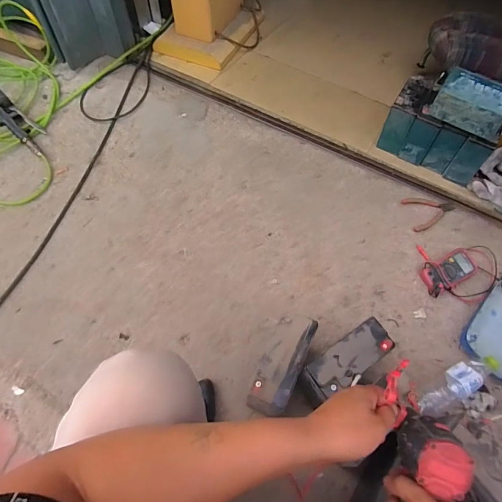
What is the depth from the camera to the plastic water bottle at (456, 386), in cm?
76.3
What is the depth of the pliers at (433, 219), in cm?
99.3
